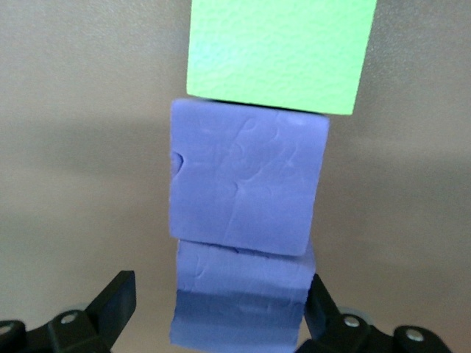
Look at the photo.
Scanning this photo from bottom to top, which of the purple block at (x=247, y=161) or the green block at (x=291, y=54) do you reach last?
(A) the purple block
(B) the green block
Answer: (B)
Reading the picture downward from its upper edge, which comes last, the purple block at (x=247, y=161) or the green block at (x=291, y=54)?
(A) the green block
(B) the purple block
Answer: (B)
